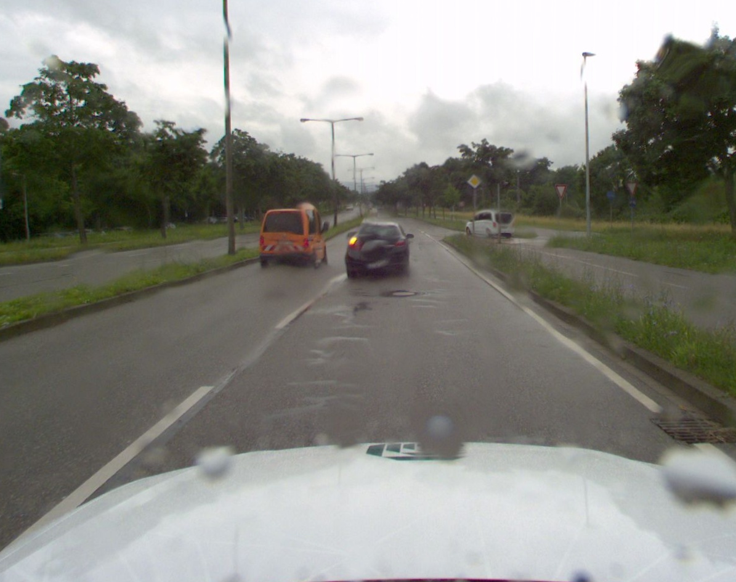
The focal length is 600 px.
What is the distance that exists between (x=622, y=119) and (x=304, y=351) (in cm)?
2902

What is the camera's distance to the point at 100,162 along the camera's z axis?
37317 millimetres

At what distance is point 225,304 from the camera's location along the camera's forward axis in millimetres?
11089

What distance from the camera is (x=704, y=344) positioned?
5275 millimetres

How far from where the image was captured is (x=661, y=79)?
96.4 ft

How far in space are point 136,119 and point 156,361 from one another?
3372cm

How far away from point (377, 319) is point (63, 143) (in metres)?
30.3

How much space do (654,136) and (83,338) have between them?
3003 cm

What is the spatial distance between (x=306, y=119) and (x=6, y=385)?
49.5m

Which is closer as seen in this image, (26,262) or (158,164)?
(26,262)

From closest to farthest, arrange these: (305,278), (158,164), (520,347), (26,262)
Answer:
(520,347), (305,278), (26,262), (158,164)

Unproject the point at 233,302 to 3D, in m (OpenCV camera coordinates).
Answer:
(-2.41, 0.16, 11.15)

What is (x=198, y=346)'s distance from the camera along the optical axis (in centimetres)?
743

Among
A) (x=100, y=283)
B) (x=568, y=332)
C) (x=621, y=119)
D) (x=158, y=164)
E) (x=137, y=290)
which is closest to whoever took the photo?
(x=568, y=332)

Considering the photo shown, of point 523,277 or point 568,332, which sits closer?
point 568,332

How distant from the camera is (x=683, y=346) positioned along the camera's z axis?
18.3 feet

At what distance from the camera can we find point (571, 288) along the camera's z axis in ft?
31.7

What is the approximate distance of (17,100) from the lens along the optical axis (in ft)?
110

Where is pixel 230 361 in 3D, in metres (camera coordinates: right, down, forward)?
(-1.45, 0.72, 6.68)

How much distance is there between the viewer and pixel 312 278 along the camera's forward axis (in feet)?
48.2

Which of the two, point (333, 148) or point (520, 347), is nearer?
point (520, 347)

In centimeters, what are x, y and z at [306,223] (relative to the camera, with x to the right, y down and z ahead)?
(-169, -191, 1692)

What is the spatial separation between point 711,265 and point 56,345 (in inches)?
509
